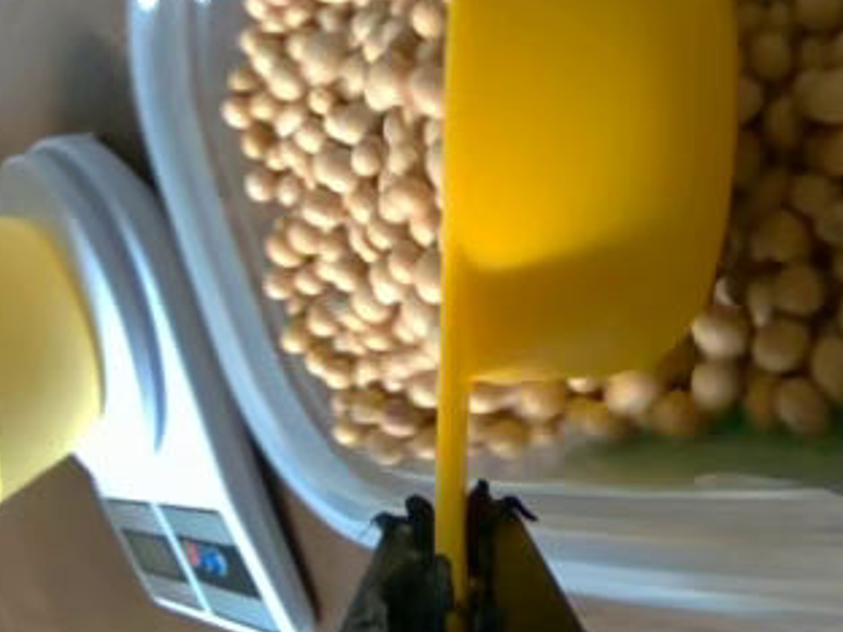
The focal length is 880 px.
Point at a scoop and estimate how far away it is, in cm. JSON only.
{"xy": [587, 155], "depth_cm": 9.1}
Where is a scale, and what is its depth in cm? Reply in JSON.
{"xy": [168, 457], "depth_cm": 34.5}
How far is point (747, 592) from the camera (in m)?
0.097
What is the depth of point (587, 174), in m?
0.092
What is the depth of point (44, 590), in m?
0.708
